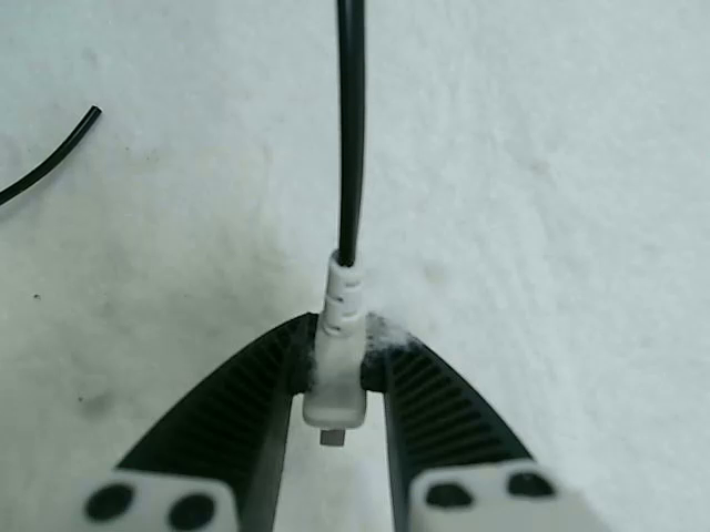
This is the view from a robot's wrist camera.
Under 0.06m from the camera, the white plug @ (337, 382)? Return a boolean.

false

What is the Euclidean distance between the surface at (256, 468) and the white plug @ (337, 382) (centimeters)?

Approximately 4.2cm.

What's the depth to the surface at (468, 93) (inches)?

7.0in, roughly.

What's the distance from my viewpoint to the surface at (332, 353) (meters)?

I'd say 0.124m.

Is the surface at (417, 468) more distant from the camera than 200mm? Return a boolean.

false

